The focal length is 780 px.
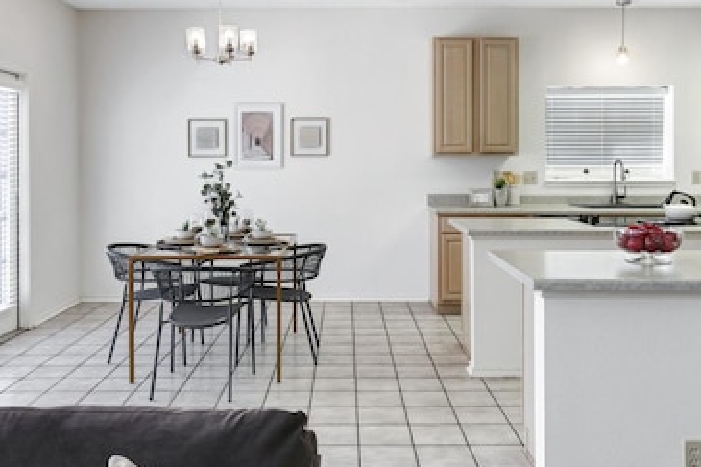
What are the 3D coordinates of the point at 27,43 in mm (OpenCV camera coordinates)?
(-2434, -1437, 5858)

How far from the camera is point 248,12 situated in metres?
6.89

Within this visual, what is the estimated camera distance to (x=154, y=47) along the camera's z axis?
6.93 m

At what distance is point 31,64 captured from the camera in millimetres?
5931

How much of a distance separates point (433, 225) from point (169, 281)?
2.82 meters

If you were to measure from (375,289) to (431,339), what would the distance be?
1.51 meters

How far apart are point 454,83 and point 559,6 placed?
1203 mm

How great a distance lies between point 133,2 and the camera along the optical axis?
6.63 m

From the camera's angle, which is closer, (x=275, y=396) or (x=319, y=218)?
(x=275, y=396)

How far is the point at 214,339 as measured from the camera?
5.61 metres

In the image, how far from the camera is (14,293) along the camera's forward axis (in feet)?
19.5

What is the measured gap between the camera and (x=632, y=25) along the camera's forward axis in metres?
6.86

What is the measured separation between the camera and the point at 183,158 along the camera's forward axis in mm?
7034

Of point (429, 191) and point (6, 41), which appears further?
point (429, 191)

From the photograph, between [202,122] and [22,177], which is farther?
[202,122]

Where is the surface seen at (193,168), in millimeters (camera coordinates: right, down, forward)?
(-1416, -593, 7042)

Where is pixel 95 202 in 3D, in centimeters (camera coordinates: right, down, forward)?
(-229, -28, 705)

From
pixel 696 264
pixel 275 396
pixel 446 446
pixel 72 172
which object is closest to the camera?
pixel 696 264

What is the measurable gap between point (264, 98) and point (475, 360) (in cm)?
338

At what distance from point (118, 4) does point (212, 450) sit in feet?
20.1

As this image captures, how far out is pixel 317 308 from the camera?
22.2ft

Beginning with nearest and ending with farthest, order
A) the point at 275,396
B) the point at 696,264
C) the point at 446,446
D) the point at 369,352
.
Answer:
1. the point at 696,264
2. the point at 446,446
3. the point at 275,396
4. the point at 369,352

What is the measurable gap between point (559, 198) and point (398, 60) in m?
1.91
